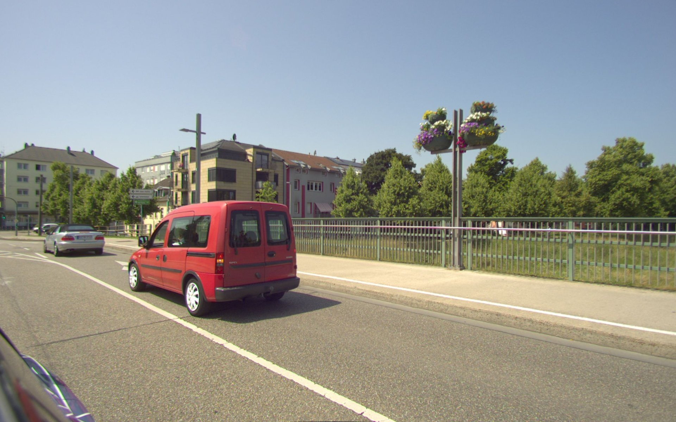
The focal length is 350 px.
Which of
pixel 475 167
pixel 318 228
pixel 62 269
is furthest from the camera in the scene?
pixel 475 167

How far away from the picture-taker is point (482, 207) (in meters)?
42.0

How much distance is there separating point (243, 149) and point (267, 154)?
14.4 ft

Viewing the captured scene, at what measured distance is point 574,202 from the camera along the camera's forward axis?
52399 mm

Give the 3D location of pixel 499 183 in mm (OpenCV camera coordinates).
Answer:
(27676, -4271, 58296)

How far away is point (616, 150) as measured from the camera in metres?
59.7

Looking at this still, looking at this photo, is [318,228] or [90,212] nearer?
[318,228]

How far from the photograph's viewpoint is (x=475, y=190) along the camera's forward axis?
42.7 meters

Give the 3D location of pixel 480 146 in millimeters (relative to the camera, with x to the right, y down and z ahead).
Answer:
(3602, -1494, 8557)

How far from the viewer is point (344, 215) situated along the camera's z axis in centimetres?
3923

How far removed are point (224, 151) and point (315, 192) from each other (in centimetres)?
1608

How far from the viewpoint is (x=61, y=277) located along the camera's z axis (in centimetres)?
906

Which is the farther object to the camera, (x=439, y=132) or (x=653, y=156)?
(x=653, y=156)

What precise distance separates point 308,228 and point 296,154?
56555 mm

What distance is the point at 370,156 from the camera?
5240 cm

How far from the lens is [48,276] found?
9.43 metres

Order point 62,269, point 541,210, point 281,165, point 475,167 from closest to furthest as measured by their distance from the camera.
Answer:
point 62,269 < point 541,210 < point 281,165 < point 475,167

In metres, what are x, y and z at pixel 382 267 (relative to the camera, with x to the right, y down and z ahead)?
(1.36, 1.54, 9.66)

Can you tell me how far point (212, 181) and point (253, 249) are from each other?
4275 centimetres

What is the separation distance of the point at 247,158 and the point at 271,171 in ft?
12.9

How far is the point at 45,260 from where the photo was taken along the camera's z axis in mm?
13741

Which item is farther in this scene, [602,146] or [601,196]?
[602,146]

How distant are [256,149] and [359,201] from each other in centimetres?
1835
